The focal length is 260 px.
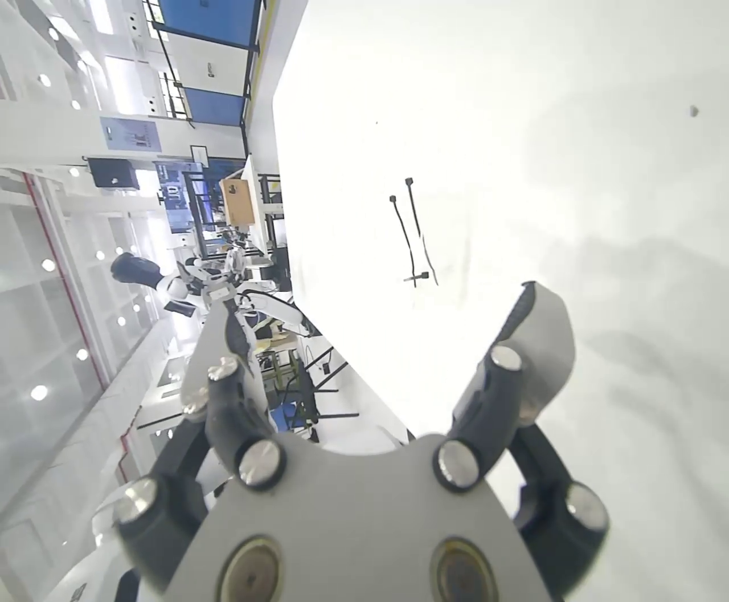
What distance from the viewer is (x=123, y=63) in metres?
3.705

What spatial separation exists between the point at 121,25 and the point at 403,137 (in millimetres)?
6068

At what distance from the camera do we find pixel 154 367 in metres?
4.376

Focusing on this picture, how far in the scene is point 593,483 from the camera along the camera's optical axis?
0.142 m

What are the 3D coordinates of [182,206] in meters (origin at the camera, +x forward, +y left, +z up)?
(4.364, 3.428, 1.316)

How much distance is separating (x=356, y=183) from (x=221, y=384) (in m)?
0.323

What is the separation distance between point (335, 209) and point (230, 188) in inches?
66.69

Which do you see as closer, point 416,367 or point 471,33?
point 471,33

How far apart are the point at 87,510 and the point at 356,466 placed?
526.0 centimetres

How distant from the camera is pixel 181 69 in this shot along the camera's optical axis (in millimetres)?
3189

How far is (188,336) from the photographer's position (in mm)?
4648

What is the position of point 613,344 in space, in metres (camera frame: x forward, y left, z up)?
(0.127, -0.116, -0.031)

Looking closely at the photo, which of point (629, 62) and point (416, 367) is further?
point (416, 367)

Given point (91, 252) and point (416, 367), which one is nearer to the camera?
point (416, 367)

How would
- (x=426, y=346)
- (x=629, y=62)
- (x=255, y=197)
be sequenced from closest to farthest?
(x=629, y=62)
(x=426, y=346)
(x=255, y=197)

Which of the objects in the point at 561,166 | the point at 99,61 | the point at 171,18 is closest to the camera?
the point at 561,166

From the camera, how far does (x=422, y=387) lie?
0.277 m

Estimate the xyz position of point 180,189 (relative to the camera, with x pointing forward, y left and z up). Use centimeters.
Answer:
(429.0, 340.7, 158.2)

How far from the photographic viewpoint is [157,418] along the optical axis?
4041mm

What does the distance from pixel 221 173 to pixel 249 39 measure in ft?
6.666

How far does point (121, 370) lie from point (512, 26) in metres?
6.040

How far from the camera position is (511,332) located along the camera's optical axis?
0.278 ft

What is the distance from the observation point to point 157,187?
4.237m
